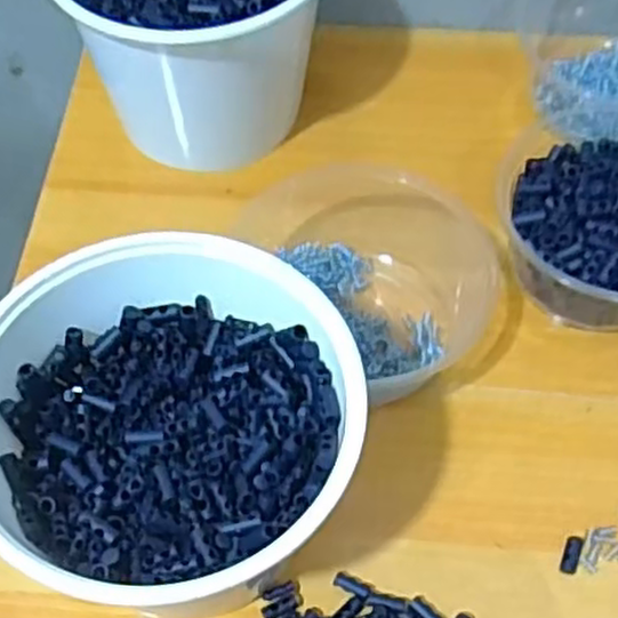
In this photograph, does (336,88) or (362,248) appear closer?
(362,248)

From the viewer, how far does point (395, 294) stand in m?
0.509

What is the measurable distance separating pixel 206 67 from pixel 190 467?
273mm

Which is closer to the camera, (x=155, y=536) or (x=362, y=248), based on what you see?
(x=155, y=536)

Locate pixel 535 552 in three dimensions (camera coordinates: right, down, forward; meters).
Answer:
(0.115, 0.124, 0.412)

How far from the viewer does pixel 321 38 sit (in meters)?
0.640

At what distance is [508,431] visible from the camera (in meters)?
0.458

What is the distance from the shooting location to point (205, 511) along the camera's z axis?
1.138ft

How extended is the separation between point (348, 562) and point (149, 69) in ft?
1.054

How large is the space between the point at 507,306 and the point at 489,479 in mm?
113

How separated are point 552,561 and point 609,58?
1.188 ft

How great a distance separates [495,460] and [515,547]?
0.051m

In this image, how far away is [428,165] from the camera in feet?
1.877

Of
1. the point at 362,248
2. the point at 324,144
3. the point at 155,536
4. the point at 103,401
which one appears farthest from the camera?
the point at 324,144

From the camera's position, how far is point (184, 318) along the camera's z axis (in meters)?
0.406

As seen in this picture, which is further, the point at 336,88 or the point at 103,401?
the point at 336,88

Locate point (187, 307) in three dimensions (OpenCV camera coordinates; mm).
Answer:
(-58, 2, 405)

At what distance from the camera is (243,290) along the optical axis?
400 millimetres

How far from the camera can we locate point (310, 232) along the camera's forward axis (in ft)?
1.737

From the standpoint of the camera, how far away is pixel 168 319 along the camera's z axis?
40.4 cm

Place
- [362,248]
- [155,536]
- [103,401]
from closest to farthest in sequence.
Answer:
[155,536]
[103,401]
[362,248]

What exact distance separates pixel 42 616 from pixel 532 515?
256 mm

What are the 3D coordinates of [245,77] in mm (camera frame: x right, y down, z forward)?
(-40, -135, 544)
